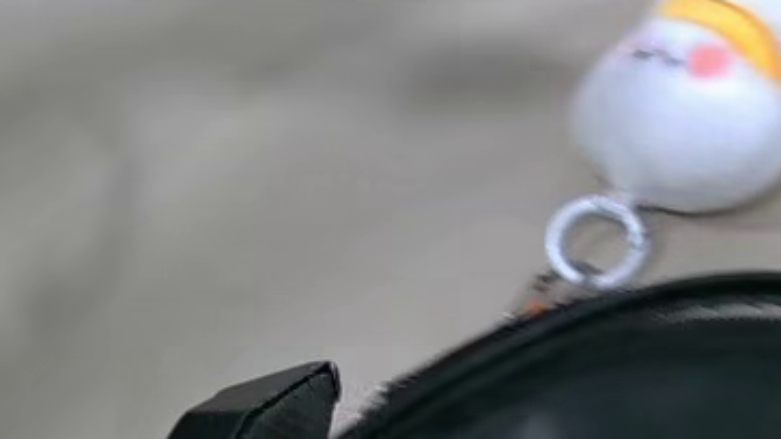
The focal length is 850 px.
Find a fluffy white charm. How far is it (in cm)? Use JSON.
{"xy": [698, 112], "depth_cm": 17.7}
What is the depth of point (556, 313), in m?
0.172
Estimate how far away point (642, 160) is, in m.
0.187
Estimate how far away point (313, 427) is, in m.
0.096
